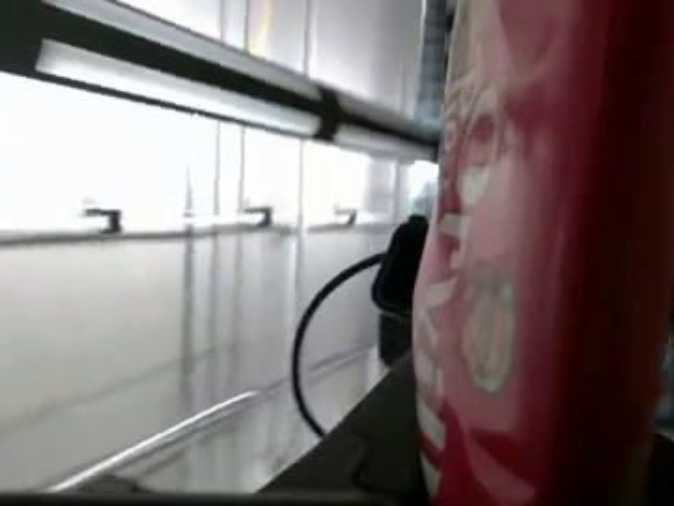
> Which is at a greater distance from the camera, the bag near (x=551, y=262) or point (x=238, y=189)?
Point (x=238, y=189).
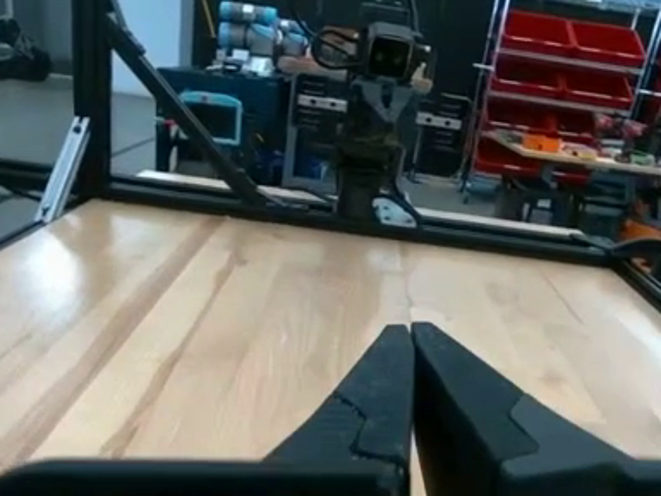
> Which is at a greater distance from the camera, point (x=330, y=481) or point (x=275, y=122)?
Point (x=275, y=122).
